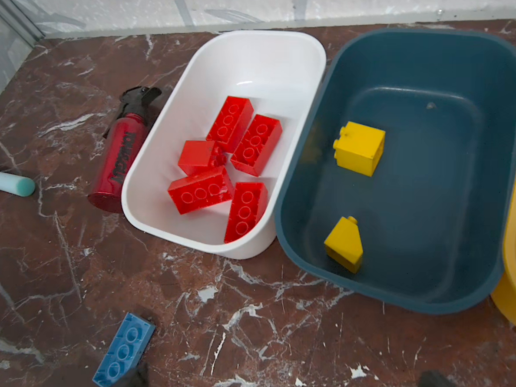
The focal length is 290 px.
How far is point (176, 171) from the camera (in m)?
0.346
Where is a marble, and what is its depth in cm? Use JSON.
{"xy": [287, 363], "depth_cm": 25.8}
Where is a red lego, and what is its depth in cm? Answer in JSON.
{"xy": [259, 143], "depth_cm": 33.5}
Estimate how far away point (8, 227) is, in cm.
40.7
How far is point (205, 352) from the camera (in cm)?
27.8
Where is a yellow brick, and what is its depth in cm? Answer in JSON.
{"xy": [360, 144], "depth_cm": 28.5}
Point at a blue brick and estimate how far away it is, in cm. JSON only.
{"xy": [128, 345], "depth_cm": 28.7}
